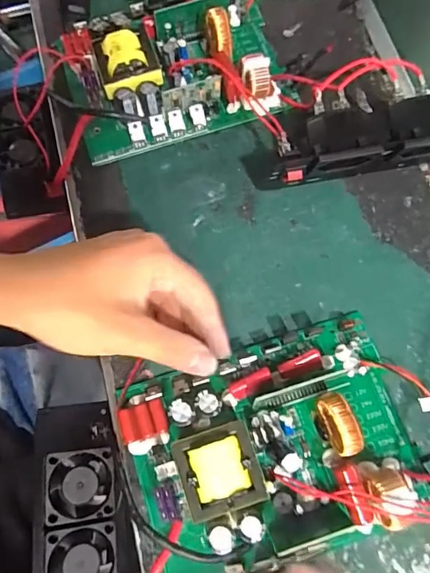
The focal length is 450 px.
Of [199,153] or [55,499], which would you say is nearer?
[55,499]

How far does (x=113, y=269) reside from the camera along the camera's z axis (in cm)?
24.0

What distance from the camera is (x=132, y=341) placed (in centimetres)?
24.7

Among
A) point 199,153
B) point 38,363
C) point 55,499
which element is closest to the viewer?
point 55,499

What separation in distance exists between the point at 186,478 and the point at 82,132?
26.6cm

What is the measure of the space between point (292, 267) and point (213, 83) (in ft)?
0.48

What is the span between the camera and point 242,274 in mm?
319

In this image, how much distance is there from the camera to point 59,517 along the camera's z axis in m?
0.25

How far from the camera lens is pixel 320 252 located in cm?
32.1

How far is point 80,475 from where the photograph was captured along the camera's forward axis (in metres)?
0.27

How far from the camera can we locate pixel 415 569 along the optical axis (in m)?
0.26

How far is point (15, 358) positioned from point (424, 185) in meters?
0.41

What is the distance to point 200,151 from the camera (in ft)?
1.16

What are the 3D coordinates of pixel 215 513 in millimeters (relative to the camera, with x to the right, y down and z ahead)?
(0, 124, 238)

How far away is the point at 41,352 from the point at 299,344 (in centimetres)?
28.8

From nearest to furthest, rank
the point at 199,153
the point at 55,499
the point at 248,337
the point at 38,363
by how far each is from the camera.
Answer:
the point at 55,499 < the point at 248,337 < the point at 199,153 < the point at 38,363

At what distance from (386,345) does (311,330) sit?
5.1 centimetres

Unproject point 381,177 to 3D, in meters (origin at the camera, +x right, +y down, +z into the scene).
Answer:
(0.125, -0.082, 0.342)

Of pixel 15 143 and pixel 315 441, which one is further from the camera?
pixel 15 143

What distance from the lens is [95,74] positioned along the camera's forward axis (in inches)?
14.00

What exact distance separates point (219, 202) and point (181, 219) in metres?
0.03

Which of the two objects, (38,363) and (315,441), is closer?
(315,441)

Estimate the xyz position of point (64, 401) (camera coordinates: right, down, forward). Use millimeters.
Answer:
(-146, 112, 427)
